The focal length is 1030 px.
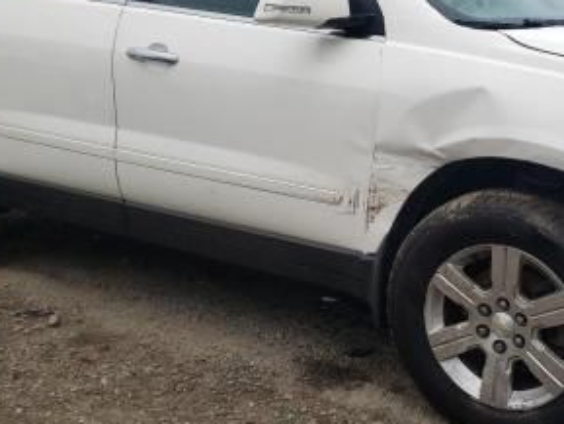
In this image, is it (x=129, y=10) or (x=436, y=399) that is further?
(x=129, y=10)

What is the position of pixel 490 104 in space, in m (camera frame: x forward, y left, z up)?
(3.05, -0.63, 0.32)

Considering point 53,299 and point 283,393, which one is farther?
point 53,299

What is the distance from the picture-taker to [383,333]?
13.7ft

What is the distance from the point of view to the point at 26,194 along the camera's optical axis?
176 inches

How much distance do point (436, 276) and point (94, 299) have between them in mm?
1918

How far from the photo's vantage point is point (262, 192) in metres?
3.61

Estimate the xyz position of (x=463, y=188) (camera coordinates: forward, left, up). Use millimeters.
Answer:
(3273, -583, 75)

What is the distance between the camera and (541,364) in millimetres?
3038

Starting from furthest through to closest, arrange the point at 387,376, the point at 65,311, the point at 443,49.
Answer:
the point at 65,311 → the point at 387,376 → the point at 443,49

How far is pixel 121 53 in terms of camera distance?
3925 millimetres

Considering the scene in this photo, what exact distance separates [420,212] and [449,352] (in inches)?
18.4

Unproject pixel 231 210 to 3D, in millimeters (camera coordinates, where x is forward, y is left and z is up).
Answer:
(3723, 179, 7)

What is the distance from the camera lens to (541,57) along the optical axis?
3019 millimetres

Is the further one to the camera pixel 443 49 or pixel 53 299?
pixel 53 299

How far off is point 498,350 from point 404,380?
66 cm

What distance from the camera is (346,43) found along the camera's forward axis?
3387 mm

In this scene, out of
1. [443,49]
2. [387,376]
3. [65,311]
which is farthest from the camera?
[65,311]

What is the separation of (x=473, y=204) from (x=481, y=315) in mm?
346

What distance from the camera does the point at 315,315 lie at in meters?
4.37

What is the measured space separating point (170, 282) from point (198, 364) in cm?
98

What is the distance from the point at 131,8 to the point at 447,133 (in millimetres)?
1446

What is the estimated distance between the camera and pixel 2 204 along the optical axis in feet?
15.1
